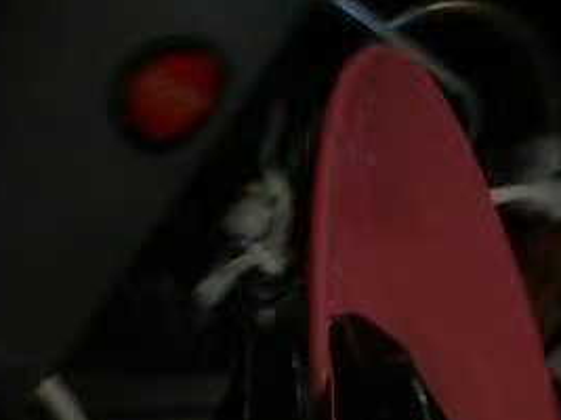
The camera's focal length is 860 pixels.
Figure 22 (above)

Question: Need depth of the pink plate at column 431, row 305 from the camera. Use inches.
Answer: 8.8 in.

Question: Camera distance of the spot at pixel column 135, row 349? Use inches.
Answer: 20.4 in.

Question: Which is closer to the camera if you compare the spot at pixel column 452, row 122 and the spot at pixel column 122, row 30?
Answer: The spot at pixel column 452, row 122.

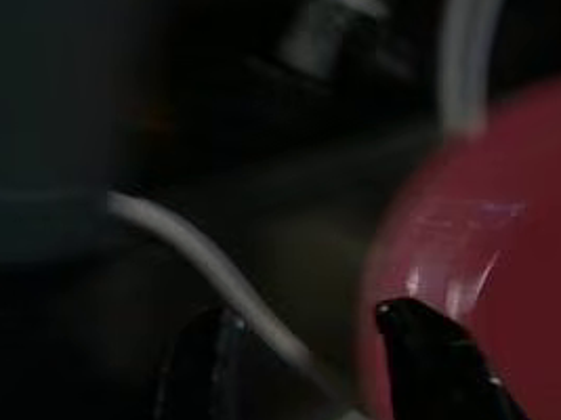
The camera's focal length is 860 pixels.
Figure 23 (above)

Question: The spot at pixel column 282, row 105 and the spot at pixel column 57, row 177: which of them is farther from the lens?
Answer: The spot at pixel column 282, row 105.

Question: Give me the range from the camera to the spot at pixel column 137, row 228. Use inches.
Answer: 15.6 in.

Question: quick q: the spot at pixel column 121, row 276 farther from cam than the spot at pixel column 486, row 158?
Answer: Yes.

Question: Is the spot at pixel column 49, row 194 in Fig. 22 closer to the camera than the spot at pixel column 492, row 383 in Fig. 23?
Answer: No.

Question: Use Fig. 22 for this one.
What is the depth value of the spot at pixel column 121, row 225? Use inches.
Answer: 13.9 in.

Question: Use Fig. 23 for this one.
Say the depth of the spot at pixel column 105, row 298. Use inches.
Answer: 14.6 in.

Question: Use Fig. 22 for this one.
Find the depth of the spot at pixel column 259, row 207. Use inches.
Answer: 22.8 in.

